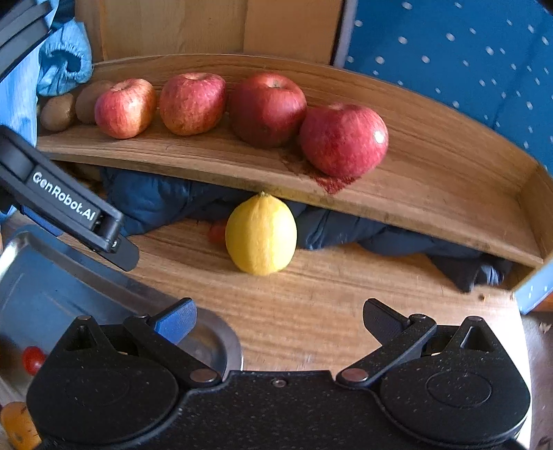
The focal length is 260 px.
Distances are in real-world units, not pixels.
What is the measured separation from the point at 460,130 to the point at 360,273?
0.625 ft

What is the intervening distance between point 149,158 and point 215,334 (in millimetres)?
155

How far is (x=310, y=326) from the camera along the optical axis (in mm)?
192

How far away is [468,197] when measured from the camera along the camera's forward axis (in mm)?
216

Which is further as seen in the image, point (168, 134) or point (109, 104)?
point (168, 134)

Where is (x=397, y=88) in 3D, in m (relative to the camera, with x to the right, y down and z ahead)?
(0.113, -0.144, 0.199)

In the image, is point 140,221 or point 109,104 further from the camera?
point 140,221

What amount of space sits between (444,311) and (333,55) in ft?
0.894

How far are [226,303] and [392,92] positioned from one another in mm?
244

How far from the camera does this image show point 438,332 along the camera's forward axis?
79 mm

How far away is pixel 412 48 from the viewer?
0.167 metres

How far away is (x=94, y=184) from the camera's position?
245 millimetres

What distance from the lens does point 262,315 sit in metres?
0.193

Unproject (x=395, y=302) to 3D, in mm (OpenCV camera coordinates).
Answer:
(103, 58, 211)

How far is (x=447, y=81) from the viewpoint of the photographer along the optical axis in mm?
180

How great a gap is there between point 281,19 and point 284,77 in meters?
0.069

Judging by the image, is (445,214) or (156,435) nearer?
(156,435)

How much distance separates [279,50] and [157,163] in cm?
16.0

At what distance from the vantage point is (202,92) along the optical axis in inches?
7.06

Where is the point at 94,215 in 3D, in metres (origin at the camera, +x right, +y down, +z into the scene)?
(-0.079, -0.010, 0.088)

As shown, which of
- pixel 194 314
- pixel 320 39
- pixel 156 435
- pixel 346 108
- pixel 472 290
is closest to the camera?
pixel 156 435

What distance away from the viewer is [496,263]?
8.24 inches

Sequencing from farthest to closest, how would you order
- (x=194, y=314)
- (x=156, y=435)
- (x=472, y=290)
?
(x=472, y=290), (x=194, y=314), (x=156, y=435)
